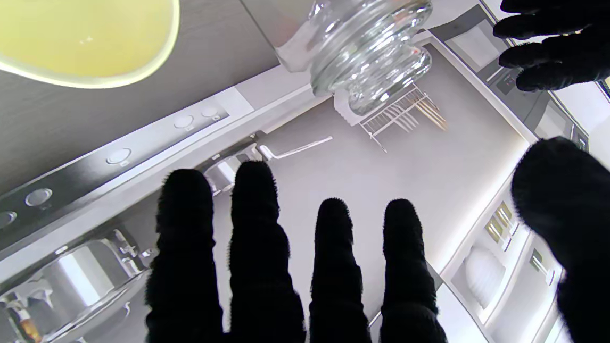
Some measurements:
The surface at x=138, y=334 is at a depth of 0.361 metres.
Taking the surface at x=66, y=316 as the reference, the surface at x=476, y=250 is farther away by 0.189 metres.
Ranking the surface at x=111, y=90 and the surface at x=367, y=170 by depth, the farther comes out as the surface at x=367, y=170.
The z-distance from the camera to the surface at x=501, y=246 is 0.571 metres.
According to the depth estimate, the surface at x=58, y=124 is 0.319 metres from the camera.
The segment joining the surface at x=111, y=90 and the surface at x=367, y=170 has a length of 0.389 metres.
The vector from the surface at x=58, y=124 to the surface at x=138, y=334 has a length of 0.261 metres.
